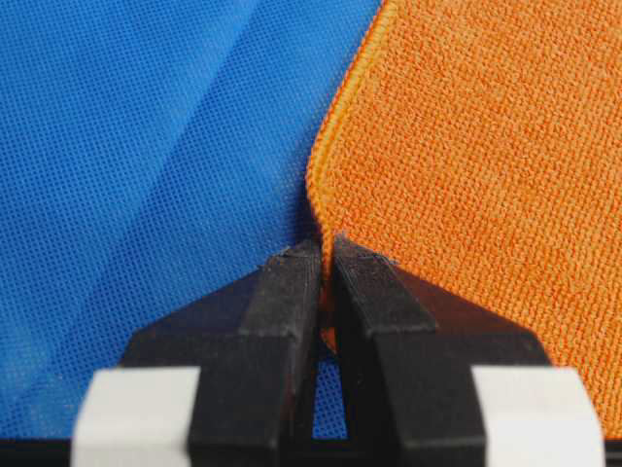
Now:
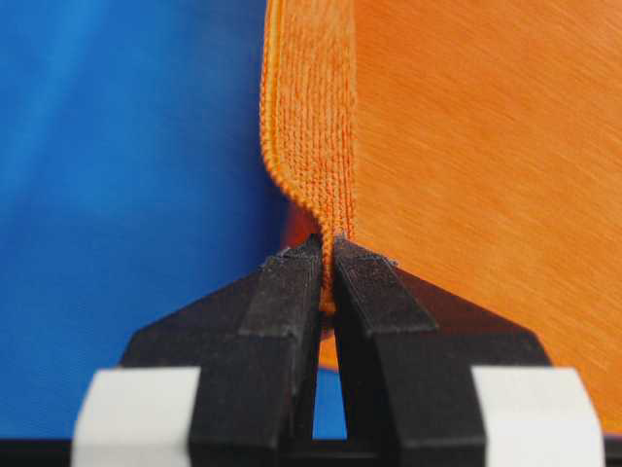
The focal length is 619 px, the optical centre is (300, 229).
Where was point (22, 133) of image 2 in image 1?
[192, 68]
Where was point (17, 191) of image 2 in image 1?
[175, 137]
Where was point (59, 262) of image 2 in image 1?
[217, 239]
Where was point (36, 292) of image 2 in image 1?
[180, 272]
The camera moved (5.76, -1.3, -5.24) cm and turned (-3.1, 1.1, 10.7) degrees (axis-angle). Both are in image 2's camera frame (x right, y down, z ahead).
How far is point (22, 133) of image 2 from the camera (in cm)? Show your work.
Match in image 1: (192, 68)
Lens distortion: small
With the camera's turn undone = (192, 68) rotated by (3.1, -1.1, -10.7) degrees = (146, 56)
Disparity in x = 146 - 22 = 124 px
Pixels from centre = 146 - 300 = -154 px
Depth = (focal length * move right - pixels from centre * move ahead) / disparity = (619 * 5.76 - (-154) * (-5.24)) / 124 = (3565.44 - 806.96) / 124 = 2758.48 / 124 = 22.2 cm
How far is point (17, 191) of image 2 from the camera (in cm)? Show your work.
Match in image 1: (175, 137)
Lens distortion: small
With the camera's turn undone = (175, 137) rotated by (3.1, -1.1, -10.7) degrees = (143, 129)
Disparity in x = 143 - 17 = 126 px
Pixels from centre = 143 - 300 = -157 px
Depth = (focal length * move right - pixels from centre * move ahead) / disparity = (619 * 5.76 - (-157) * (-5.24)) / 126 = (3565.44 - 822.68) / 126 = 2742.76 / 126 = 21.8 cm
